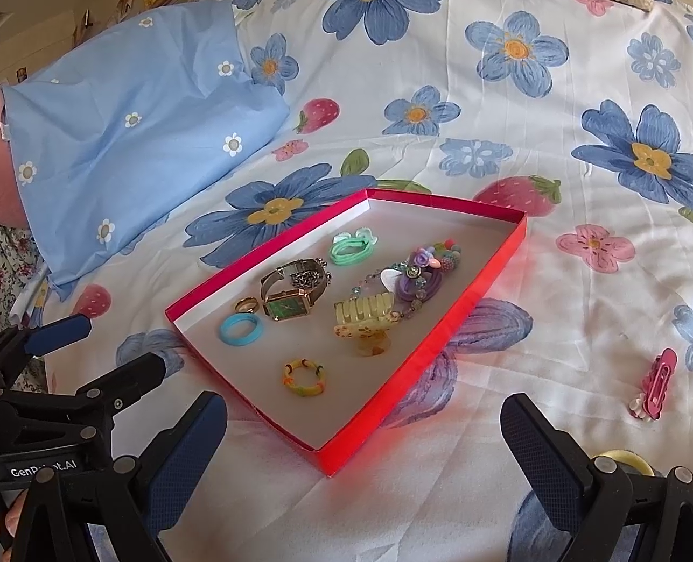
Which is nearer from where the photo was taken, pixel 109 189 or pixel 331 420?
pixel 331 420

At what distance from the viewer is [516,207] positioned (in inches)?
13.66

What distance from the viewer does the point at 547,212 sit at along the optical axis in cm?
31.7

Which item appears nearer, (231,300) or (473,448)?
(473,448)

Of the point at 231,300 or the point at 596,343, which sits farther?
the point at 231,300

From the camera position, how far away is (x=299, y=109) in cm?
71.0

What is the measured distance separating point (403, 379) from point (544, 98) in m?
0.544

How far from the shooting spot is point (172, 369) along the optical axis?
0.685 feet

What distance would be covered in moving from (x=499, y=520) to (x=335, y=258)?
0.861 feet

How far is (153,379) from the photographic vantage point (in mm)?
143

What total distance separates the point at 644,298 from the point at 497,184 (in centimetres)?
26.0

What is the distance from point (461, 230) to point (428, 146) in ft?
0.761

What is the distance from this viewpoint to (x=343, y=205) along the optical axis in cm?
40.1

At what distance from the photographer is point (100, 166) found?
0.543 meters

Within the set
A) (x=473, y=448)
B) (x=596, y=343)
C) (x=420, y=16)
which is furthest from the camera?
(x=420, y=16)

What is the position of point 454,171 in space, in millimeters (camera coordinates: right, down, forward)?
(160, -166, 460)

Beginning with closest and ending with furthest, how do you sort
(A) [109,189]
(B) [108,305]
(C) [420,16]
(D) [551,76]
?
(B) [108,305] → (D) [551,76] → (C) [420,16] → (A) [109,189]

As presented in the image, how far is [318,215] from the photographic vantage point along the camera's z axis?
377 mm

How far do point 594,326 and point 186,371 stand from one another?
0.953 feet

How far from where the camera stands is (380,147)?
0.533 meters

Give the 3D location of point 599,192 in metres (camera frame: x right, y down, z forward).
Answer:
(0.310, -0.115, 0.312)

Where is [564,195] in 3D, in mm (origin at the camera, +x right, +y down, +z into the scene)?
(262, -108, 329)

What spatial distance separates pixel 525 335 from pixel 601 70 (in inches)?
21.14
